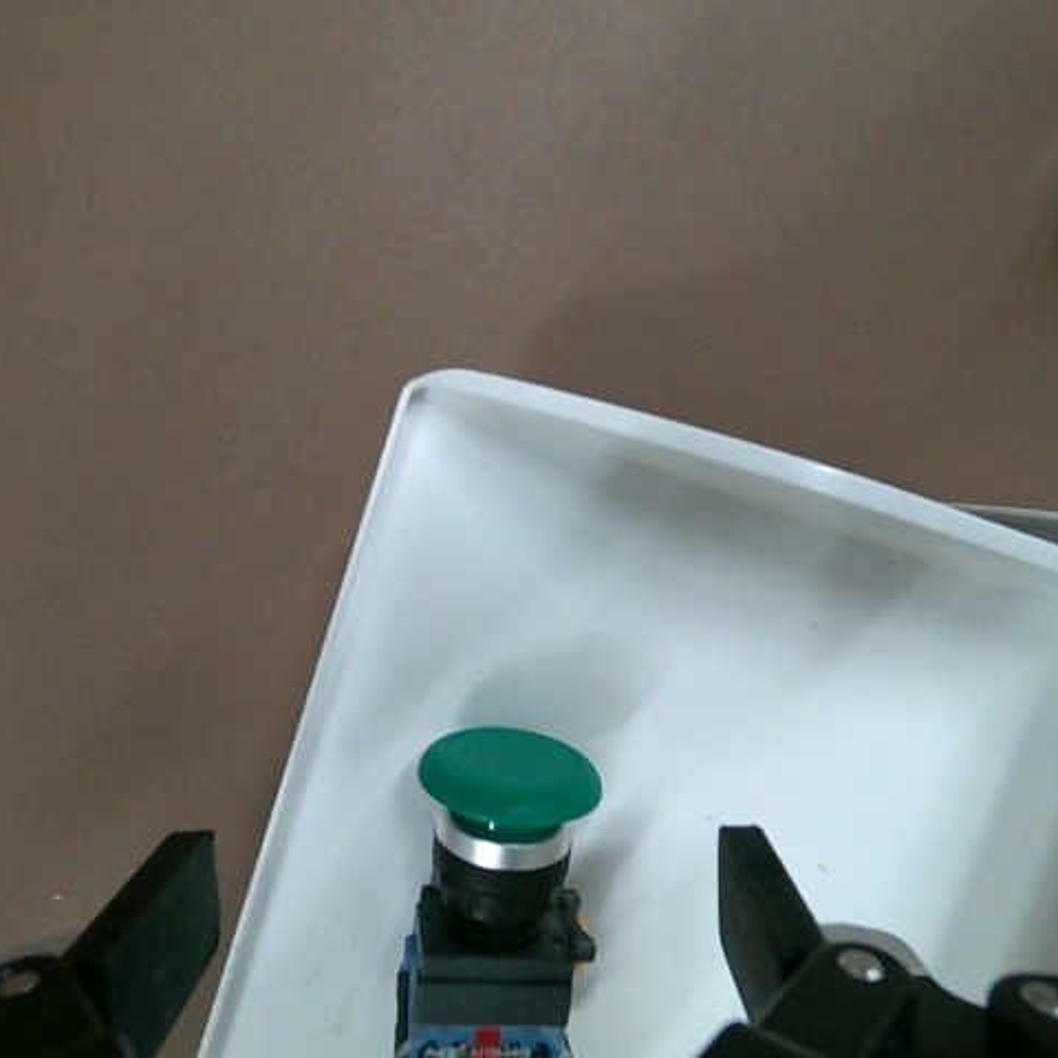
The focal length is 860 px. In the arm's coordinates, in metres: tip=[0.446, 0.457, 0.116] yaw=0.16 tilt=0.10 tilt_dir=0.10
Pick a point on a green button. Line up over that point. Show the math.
Green button: at (501, 847)
Where the gripper would land: (466, 838)
Error right in the image ≈ 0.006 m
Error up in the image ≈ -0.001 m
Image right, in the arm's axes = (cos(yaw), sin(yaw)) = (cos(0.16), sin(0.16)) = (0.987, 0.159)
Image up, in the arm's axes = (-sin(yaw), cos(yaw)) = (-0.159, 0.987)
Move = error right × image right + error up × image up = 0.006 × (0.987, 0.159) + (-0.001) × (-0.159, 0.987) = (0.006, 0.000) m
Target = tip + move = (0.446, 0.457) + (0.006, 0.000) = (0.452, 0.457) m
Distance to move = √(0.006² + 0.000²) = 0.006 m
Lined up before the move (within 0.02 m)? 0.006 < 0.02, so yes
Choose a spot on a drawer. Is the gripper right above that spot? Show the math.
Drawer: at (543, 571)
Where the gripper would land: (466, 838)
Error right in the image ≈ 0.019 m
Error up in the image ≈ 0.048 m
Image right, in the arm's axes = (cos(yaw), sin(yaw)) = (cos(0.16), sin(0.16)) = (0.987, 0.159)
Image up, in the arm's axes = (-sin(yaw), cos(yaw)) = (-0.159, 0.987)
Move = error right × image right + error up × image up = 0.019 × (0.987, 0.159) + 0.048 × (-0.159, 0.987) = (0.011, 0.050) m
Target = tip + move = (0.446, 0.457) + (0.011, 0.050) = (0.457, 0.507) m
Distance to move = √(0.011² + 0.050²) = 0.051 m
Lined up (within 0.02 m)? 0.051 ≥ 0.02, so no
